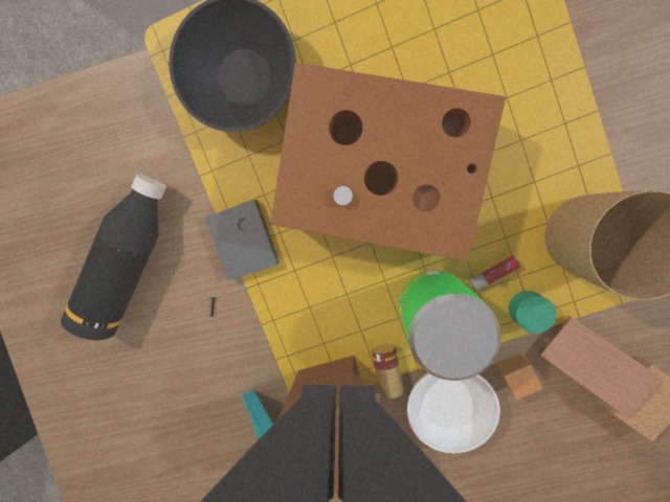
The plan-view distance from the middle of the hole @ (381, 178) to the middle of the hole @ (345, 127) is 5.2 cm.
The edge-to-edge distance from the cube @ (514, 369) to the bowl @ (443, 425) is 1.5 cm.
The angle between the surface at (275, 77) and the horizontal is 40°.
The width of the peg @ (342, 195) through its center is 1.6 cm.
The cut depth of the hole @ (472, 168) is 1.4 cm.
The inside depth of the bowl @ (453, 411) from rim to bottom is 2.0 cm.
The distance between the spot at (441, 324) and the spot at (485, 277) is 11.5 cm.
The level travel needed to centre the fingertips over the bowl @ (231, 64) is 20.9 cm.
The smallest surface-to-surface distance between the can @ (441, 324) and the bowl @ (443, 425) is 2.5 cm.
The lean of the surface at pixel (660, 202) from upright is 1°.
